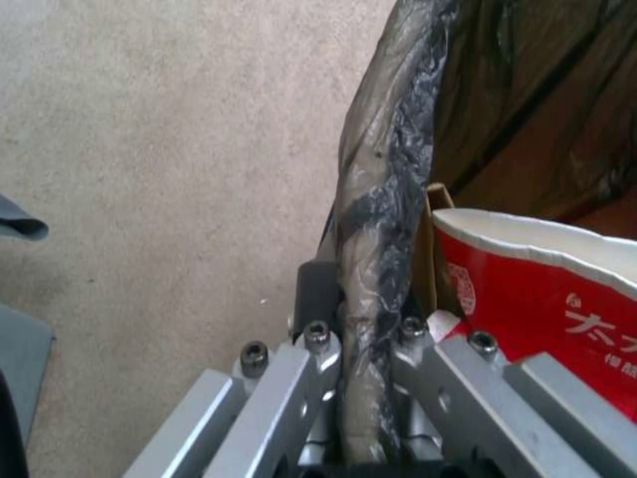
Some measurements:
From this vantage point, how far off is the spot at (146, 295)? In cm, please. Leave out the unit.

41.3

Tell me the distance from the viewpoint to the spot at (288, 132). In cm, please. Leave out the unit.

52.1

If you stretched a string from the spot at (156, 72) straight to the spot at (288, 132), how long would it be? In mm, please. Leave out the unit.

227

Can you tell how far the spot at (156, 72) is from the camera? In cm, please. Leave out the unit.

51.9

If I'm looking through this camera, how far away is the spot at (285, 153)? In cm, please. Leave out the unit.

51.0

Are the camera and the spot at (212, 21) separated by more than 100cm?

no

